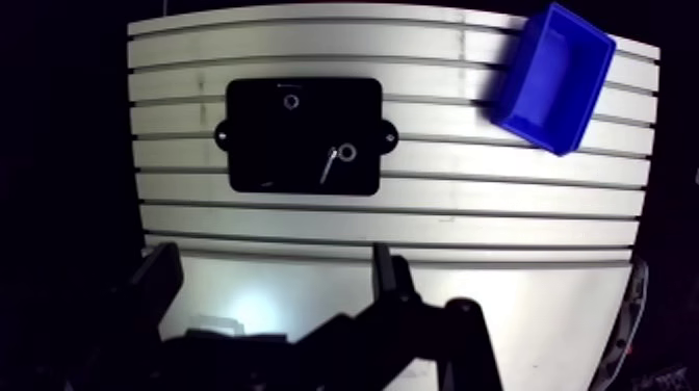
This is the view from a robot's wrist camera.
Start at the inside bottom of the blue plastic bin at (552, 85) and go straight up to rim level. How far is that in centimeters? 7
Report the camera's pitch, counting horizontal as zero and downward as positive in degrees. 75
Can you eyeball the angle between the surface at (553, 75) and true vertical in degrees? 89
